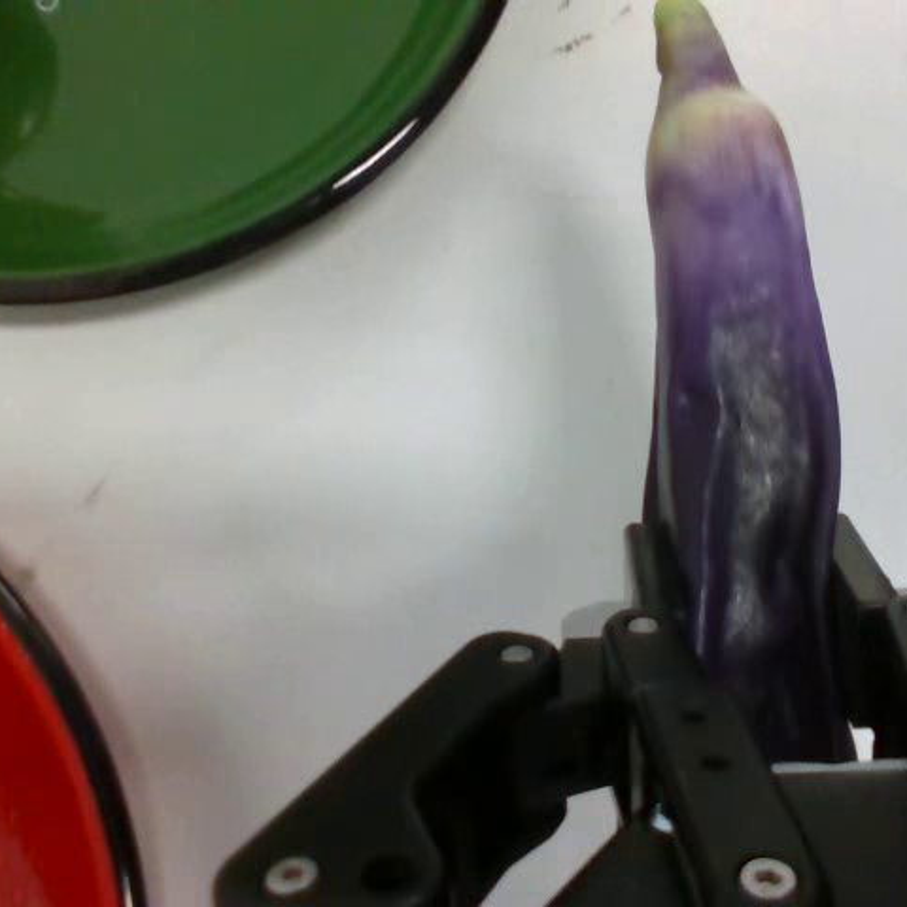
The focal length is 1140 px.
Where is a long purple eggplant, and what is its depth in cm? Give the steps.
Location: (743, 448)
Endpoints: (657, 383), (832, 377)
Span in the image = √((832 - 657)² + (383 - 377)²) = 175 px
Actual span ≈ 2.6 cm
Depth = focal length · actual span / span in the image = 1140 · 2.6 / 175 = 16.9 cm
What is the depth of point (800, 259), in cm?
17.3
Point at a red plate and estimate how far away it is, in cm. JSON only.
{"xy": [42, 839], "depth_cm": 23.2}
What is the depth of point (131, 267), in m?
0.257
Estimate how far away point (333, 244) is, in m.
0.270
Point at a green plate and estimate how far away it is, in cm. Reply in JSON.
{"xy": [144, 140], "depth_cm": 27.3}
